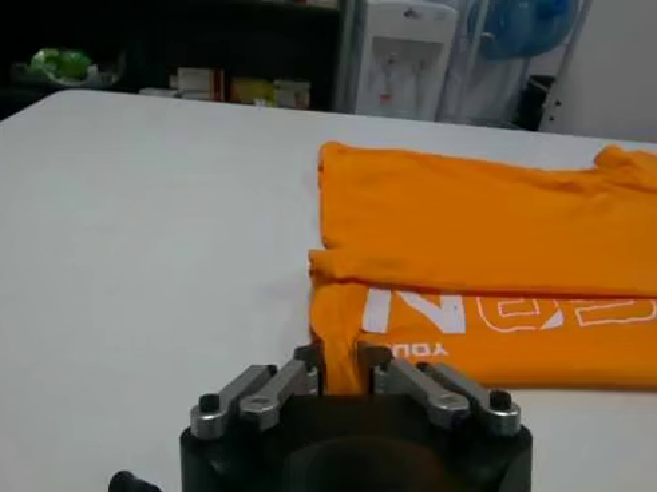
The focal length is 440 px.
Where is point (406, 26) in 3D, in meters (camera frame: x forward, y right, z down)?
(1.428, 0.250, -0.711)

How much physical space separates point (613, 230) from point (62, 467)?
40.2cm

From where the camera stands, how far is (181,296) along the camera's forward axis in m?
0.25

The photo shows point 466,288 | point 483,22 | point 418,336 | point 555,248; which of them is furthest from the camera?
point 483,22

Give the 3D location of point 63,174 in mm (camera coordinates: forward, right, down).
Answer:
(350, -215, -58)

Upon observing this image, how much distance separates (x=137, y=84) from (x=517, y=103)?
1.58m

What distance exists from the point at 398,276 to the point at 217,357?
12.1 centimetres

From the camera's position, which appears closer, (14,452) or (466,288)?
(14,452)

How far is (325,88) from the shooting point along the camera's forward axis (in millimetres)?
1818

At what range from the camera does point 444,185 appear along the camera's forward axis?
0.40m

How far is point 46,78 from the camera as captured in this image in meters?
1.53

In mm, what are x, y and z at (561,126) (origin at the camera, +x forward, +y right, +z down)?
(2043, 1074, -552)

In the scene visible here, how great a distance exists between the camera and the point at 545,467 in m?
0.18

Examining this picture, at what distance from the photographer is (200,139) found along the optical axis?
439 millimetres

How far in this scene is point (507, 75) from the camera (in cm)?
190.7

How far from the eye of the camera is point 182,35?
1.71m

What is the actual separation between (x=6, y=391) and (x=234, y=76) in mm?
1773

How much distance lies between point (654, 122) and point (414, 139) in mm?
2146

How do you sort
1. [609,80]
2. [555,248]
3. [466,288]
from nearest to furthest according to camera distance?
[466,288], [555,248], [609,80]

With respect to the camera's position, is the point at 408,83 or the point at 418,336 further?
the point at 408,83

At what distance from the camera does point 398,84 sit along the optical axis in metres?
1.55

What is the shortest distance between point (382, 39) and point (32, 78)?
1229 mm
